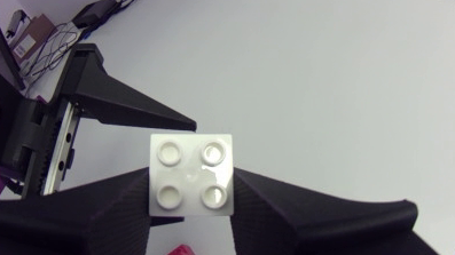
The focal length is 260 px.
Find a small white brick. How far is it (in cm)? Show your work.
Pixel: (190, 158)
Endpoints: (191, 134), (191, 215)
Size in pixels = 215 − 134 = 81 px
Actual size ≈ 3.1 cm
Distance from the camera = focal length × actual size / size in pixels = 260 × 3.1 / 81 = 10.0 cm
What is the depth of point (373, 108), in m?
0.280
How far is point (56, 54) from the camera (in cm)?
101.7
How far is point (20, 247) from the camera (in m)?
0.035
